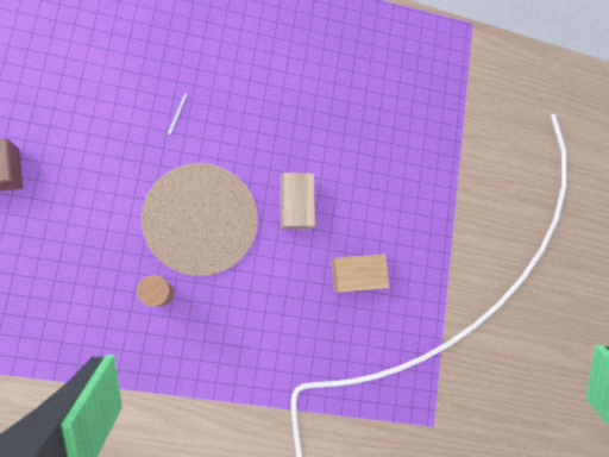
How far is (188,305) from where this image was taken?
1.419ft

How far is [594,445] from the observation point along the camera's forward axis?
48.1cm

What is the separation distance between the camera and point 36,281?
414 mm

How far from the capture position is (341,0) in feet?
1.641

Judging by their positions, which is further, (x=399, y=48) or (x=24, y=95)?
(x=399, y=48)

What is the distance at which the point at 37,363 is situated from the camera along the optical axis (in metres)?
0.405

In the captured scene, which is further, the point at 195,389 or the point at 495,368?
the point at 495,368

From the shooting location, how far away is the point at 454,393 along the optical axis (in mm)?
464

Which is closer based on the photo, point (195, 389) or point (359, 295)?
point (195, 389)

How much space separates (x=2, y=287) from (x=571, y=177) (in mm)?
520

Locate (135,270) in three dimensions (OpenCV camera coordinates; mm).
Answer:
(-139, 35, 429)

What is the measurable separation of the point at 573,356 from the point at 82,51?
519 millimetres

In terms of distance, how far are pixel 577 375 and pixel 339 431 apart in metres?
0.232

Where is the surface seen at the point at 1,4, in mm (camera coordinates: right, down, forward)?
(-255, -189, 441)

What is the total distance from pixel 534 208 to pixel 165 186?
1.132ft

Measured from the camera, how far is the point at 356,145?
481 millimetres

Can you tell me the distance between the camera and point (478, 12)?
54.39 inches
